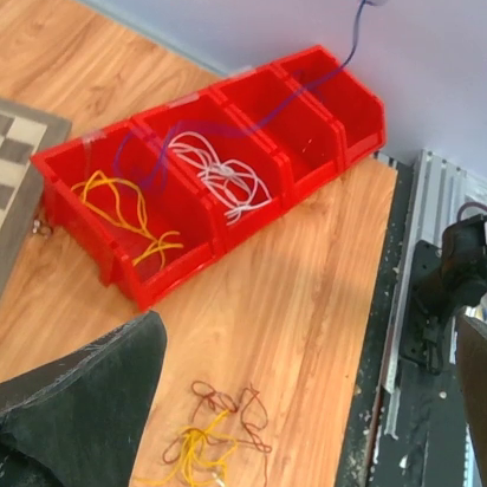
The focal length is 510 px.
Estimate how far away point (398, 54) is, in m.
0.782
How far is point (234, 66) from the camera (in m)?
0.862
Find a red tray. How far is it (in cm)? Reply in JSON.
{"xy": [95, 247], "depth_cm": 51.9}
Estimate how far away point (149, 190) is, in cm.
59.7
